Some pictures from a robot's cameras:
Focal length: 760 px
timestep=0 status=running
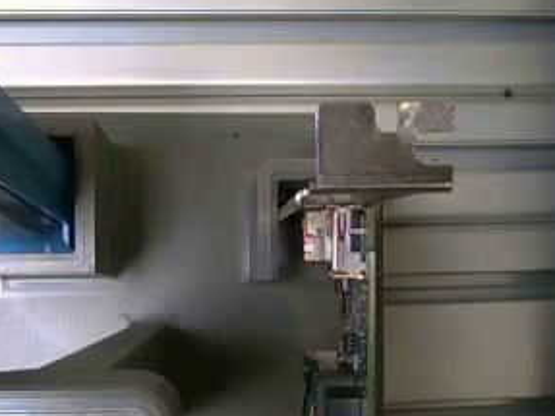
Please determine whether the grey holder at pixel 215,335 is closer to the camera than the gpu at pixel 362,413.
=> No
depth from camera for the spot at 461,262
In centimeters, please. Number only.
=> 23.6
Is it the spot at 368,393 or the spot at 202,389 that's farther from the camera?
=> spot at 202,389
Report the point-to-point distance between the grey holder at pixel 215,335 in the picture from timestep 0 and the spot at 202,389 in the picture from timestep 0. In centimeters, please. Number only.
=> 1.7
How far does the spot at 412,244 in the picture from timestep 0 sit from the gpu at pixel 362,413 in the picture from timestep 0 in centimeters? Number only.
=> 9.3
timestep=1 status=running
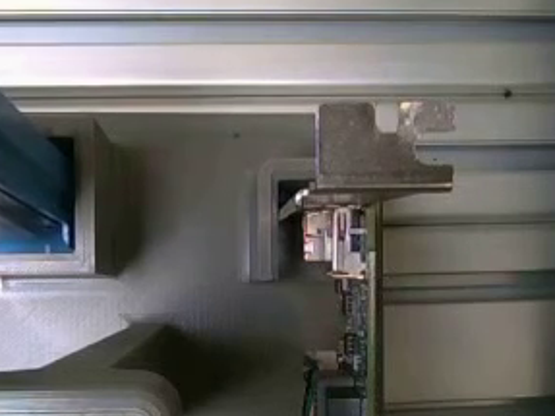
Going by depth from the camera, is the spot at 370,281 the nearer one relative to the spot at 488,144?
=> Yes
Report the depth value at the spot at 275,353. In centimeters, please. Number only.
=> 22.4
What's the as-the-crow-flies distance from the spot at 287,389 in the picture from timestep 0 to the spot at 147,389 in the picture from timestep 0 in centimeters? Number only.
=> 14.4
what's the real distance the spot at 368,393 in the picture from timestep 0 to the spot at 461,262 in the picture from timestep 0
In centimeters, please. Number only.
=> 9.8
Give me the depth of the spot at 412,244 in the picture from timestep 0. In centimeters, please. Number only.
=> 23.6
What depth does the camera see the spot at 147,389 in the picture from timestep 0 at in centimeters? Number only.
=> 8.5
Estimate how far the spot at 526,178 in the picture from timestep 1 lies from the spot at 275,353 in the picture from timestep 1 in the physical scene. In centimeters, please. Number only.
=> 9.5
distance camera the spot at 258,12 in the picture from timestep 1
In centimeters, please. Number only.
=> 24.0
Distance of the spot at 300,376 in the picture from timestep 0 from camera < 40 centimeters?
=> Yes
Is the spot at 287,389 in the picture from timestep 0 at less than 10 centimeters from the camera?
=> No
